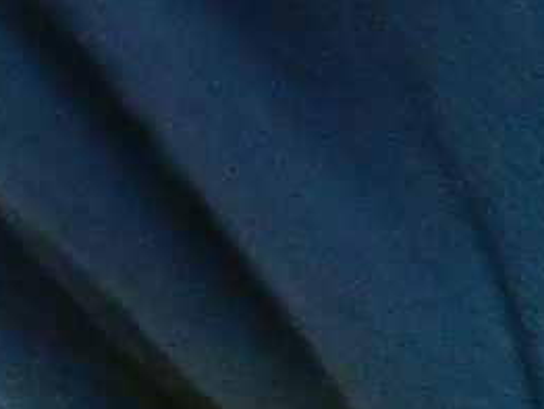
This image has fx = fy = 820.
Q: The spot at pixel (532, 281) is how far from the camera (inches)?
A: From the viewpoint of this photo, the spot at pixel (532, 281) is 2.6 inches away.
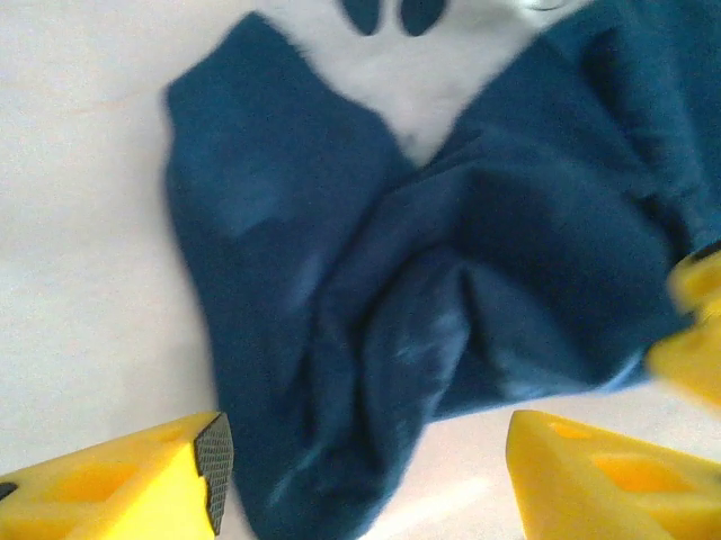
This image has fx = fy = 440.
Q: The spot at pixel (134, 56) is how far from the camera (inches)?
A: From the viewpoint of this photo, the spot at pixel (134, 56) is 7.5 inches away.
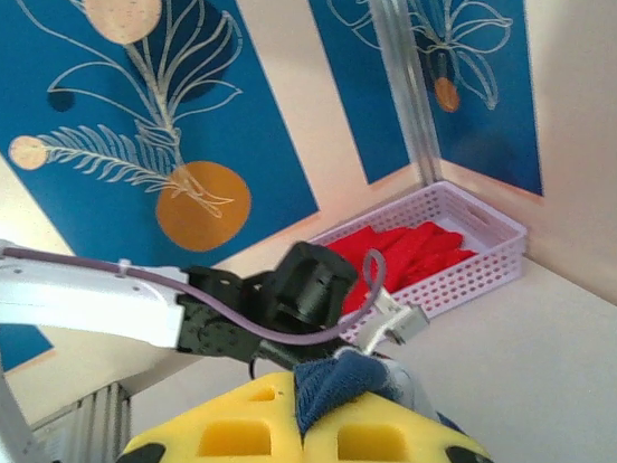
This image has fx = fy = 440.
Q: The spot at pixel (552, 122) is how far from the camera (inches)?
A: From the viewpoint of this photo, the spot at pixel (552, 122) is 21.7 inches away.
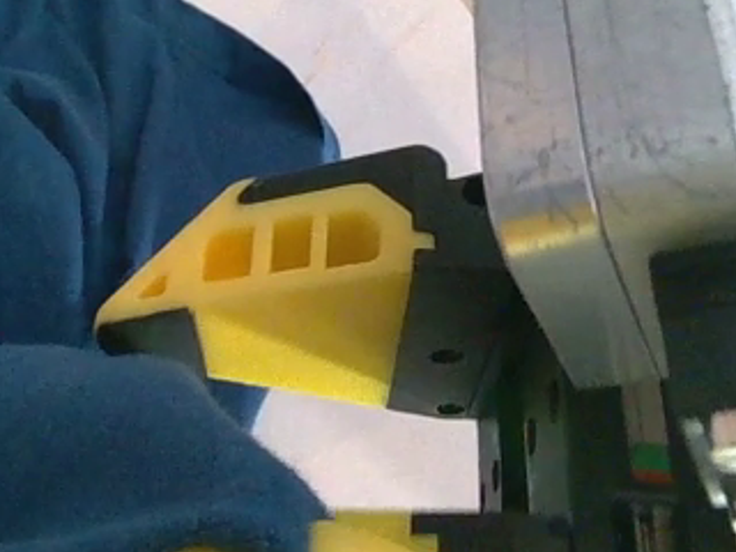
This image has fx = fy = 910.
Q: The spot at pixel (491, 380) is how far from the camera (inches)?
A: From the viewpoint of this photo, the spot at pixel (491, 380) is 7.1 inches away.
